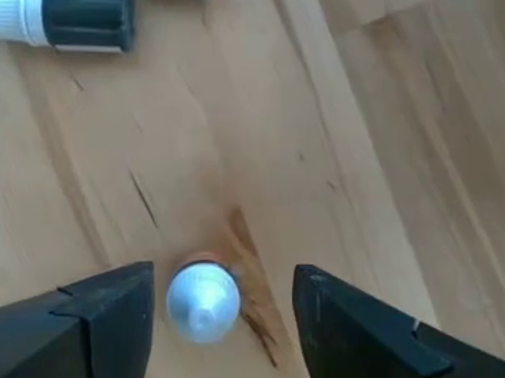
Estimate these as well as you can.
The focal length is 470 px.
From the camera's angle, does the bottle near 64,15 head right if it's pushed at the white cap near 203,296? yes
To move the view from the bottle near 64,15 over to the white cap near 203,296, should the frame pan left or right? right
